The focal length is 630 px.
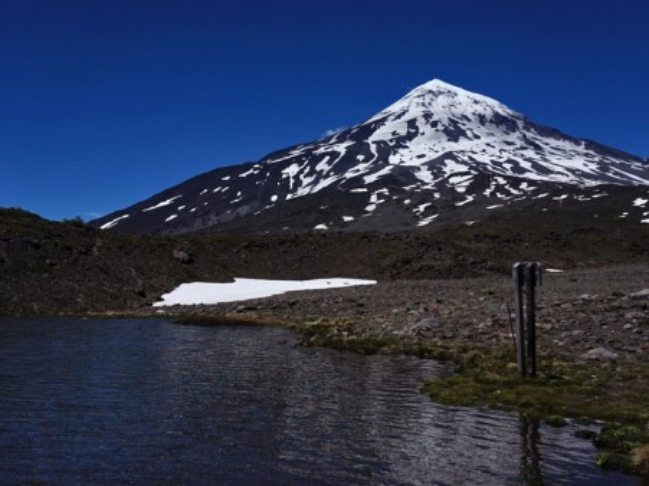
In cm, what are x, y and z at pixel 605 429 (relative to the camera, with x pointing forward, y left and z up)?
(1227, -545, -362)

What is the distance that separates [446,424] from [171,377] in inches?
348

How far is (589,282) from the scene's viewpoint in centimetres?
4170

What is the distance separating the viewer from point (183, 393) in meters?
16.2

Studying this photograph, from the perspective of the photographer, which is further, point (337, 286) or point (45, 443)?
point (337, 286)

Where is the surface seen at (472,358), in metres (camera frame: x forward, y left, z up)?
(20.03, -4.70, -3.67)

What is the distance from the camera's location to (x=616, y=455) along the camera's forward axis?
35.8ft

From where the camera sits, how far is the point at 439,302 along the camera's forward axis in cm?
3480

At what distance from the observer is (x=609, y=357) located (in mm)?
18708

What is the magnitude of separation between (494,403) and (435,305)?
19.0 metres

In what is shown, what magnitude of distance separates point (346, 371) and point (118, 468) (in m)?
10.2

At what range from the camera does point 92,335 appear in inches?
1128

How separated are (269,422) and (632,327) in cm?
1486

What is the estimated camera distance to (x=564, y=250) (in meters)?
77.5

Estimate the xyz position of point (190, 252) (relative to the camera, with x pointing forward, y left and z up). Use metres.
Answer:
(60.20, 12.74, -0.90)

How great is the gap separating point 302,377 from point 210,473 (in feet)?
28.3

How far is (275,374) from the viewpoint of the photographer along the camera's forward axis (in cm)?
1903

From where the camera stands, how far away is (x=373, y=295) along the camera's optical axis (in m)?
42.5

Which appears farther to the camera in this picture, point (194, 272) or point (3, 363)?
point (194, 272)

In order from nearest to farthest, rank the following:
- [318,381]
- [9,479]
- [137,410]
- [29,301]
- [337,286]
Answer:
[9,479] → [137,410] → [318,381] → [29,301] → [337,286]

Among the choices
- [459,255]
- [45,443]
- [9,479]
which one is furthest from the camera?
[459,255]

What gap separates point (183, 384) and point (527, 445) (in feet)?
31.3

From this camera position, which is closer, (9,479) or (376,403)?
(9,479)
